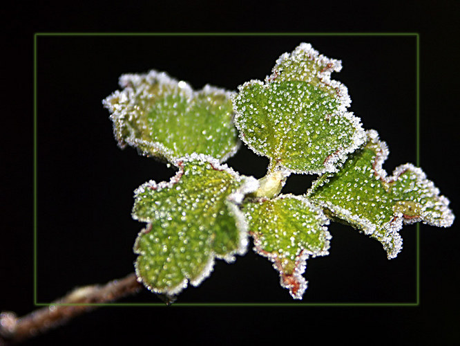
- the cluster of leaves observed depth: 12.0 centimetres
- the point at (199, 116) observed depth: 13.5 centimetres
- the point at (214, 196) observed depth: 11.6 centimetres
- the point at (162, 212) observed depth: 11.4 centimetres
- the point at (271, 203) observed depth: 12.1 centimetres
